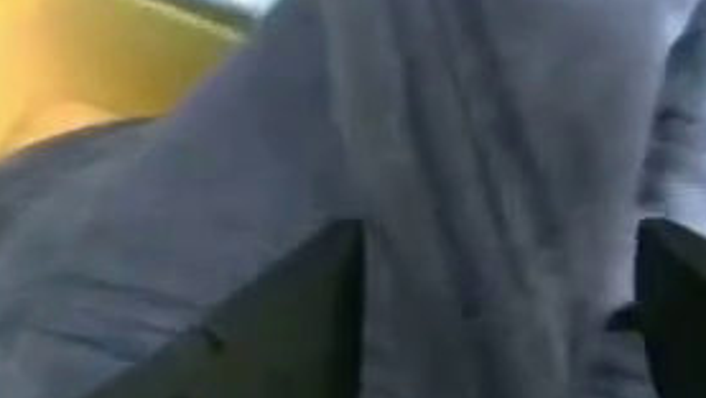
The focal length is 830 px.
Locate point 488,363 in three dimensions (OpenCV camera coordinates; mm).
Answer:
(17, 20, 101)

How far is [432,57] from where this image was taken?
0.108 meters

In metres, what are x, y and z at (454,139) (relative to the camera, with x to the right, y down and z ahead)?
(0.013, -0.008, 0.105)

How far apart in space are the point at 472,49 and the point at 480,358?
0.039 meters

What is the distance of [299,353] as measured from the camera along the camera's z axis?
0.241 feet

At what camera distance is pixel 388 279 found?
10.6 cm

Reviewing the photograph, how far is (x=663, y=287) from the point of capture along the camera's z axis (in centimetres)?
9.2

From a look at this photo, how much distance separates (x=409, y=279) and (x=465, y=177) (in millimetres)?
15

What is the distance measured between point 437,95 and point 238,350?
48 millimetres

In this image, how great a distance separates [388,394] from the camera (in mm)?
104

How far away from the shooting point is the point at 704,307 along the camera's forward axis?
0.268 feet

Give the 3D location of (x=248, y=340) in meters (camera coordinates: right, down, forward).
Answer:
(-0.009, 0.012, 0.073)

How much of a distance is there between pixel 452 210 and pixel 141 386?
48 millimetres

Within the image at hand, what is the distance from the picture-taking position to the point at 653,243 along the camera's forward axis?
0.095 meters

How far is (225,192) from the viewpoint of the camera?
0.121m

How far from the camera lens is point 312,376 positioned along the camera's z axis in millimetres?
78

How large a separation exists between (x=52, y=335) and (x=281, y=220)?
0.040 m

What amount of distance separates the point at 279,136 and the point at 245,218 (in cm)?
1.2
